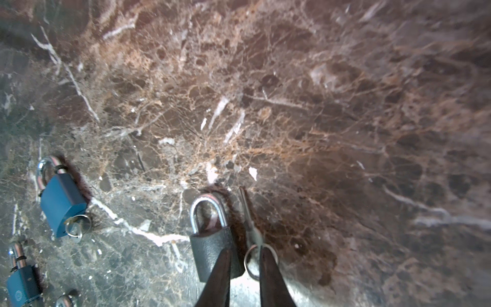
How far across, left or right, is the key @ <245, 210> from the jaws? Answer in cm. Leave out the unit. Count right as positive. +0.3
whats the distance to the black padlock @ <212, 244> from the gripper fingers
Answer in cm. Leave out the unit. 2.2
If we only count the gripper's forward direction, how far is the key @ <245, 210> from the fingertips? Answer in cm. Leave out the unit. 2.4
